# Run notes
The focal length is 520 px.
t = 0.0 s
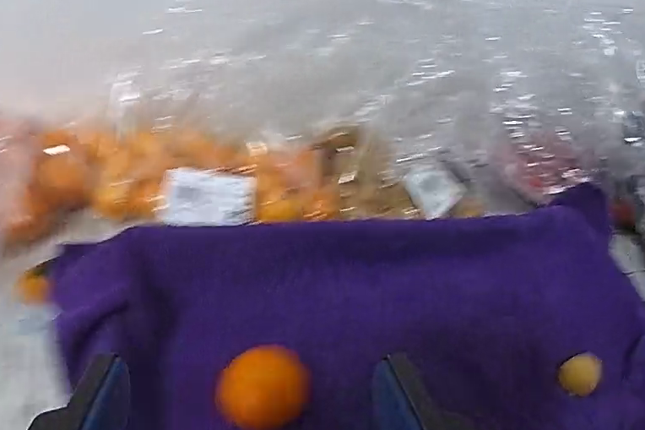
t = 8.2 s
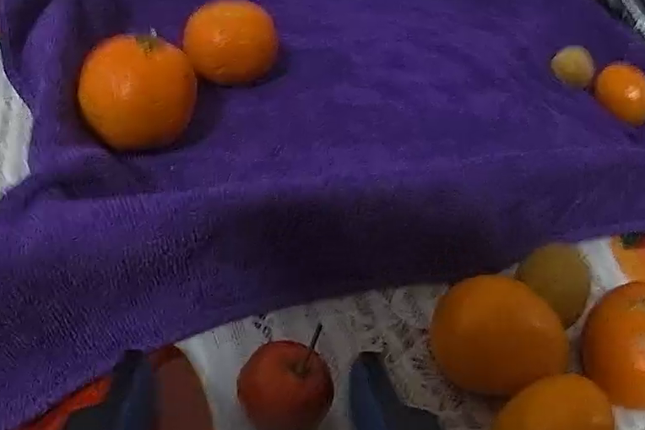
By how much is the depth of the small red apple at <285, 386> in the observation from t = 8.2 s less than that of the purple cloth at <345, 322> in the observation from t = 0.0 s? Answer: 183 millimetres
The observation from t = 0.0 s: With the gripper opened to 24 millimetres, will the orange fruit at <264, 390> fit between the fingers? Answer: no
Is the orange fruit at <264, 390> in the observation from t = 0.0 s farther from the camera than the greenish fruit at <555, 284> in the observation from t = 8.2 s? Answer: yes
